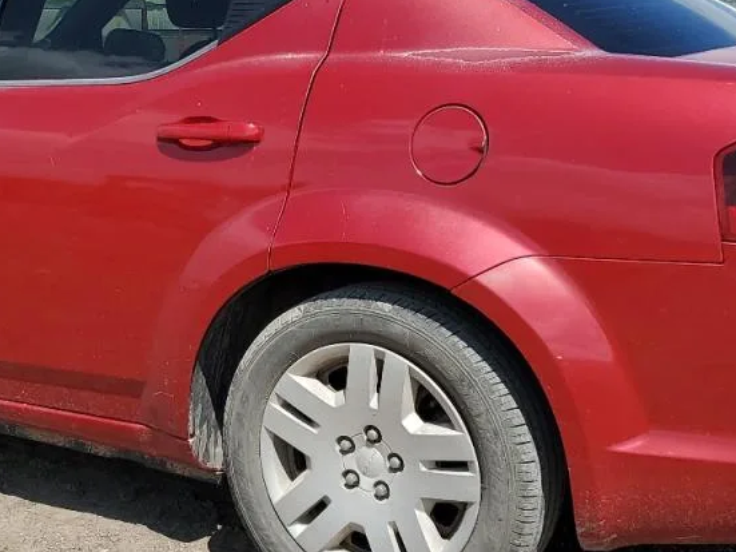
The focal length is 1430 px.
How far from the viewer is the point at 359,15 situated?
3.20 metres

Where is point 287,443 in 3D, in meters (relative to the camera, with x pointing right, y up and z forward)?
(-0.18, -0.38, 3.25)

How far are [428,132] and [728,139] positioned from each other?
2.03 ft

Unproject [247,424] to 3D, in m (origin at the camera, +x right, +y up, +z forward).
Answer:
(-0.28, -0.34, 3.30)

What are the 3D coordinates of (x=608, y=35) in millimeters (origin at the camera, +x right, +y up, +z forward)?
(522, 524, 3154)

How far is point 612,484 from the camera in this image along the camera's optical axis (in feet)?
9.59

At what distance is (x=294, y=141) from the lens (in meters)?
3.16

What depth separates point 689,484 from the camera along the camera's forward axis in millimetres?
2873

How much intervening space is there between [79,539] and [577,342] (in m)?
1.56

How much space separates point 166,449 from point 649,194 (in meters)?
1.37

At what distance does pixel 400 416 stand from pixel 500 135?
0.64 meters

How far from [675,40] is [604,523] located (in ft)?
3.67

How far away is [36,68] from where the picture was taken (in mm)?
3593

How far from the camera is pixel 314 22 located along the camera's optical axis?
3.25 metres

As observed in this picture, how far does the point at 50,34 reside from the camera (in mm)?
3604

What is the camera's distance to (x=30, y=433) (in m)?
3.73

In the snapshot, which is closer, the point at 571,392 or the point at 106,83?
the point at 571,392

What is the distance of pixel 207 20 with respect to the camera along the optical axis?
339 cm

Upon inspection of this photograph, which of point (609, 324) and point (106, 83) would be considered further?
point (106, 83)

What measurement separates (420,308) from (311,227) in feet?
0.96
